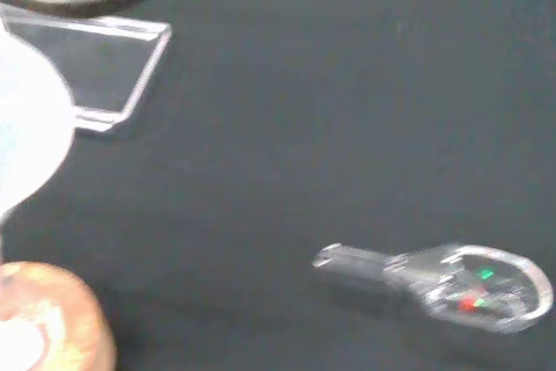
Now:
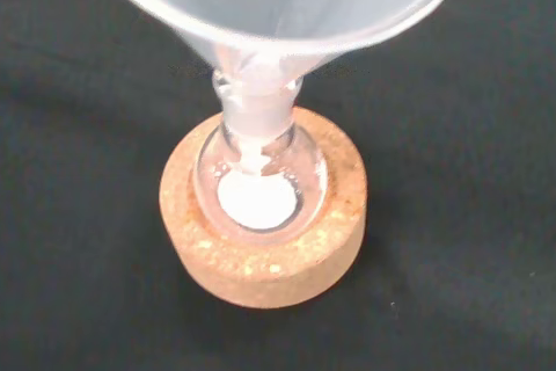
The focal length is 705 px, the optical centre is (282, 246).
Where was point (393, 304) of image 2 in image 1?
out of view
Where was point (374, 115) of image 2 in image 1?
[122, 263]
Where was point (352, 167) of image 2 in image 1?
[84, 310]
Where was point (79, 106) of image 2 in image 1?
out of view
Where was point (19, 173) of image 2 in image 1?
out of view
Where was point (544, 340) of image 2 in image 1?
out of view
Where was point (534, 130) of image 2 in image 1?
[256, 260]
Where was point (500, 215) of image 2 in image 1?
[230, 334]
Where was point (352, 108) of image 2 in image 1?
[103, 260]
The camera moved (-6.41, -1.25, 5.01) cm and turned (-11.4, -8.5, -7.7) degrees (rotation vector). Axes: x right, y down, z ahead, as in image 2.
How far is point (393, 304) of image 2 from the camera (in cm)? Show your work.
Same point in image 1: out of view, so can't triangulate
Depth ≈ 27.2 cm
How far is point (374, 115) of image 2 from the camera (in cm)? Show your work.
Same point in image 1: (122, 263)
Lens distortion: small
Corrected for the turn = (122, 263) rotated by (11.4, 8.5, 7.7) degrees = (236, 108)
Disparity in x = 236 - 374 = -138 px
Pixels from centre = 236 - 282 = -46 px
Depth = (focal length * move right - pixels from centre * move ahead) / disparity = (705 * (-6.41) - (-46) * 5.01) / (-138) = (-4519.05 - (-230.46)) / (-138) = -4288.59 / (-138) = 31.1 cm
